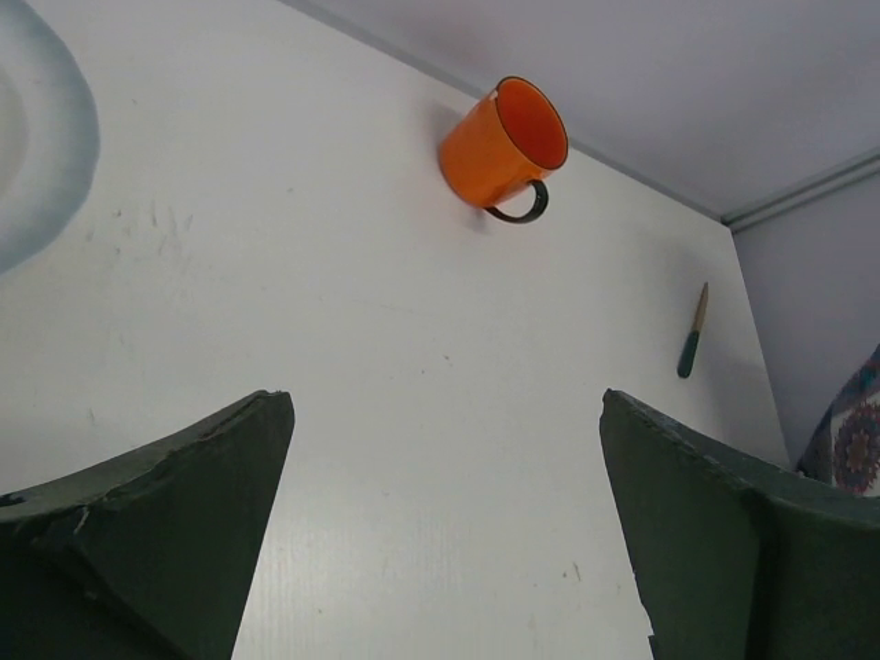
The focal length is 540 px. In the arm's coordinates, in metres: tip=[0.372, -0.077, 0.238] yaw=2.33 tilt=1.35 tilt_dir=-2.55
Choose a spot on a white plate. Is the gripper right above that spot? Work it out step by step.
White plate: pixel (47, 103)
Spot straight below the gripper: (217, 488)
Gap right in the picture ≈ -0.131 m
Gap up in the picture ≈ 0.179 m
Picture right, in the arm's axes = (cos(yaw), sin(yaw)) = (cos(2.33), sin(2.33)) = (-0.688, 0.725)
Picture up, in the arm's axes = (-sin(yaw), cos(yaw)) = (-0.725, -0.688)
Move = gap right × picture right + gap up × picture up = -0.131 × (-0.688, 0.725) + 0.179 × (-0.725, -0.688) = (-0.040, -0.218) m
Goal = tip + move = (0.372, -0.077) + (-0.040, -0.218) = (0.332, -0.295) m
Length of the move = √((-0.040)² + (-0.218)²) = 0.222 m
Lined up (within 0.02 m)? 0.222 ≥ 0.02, so no
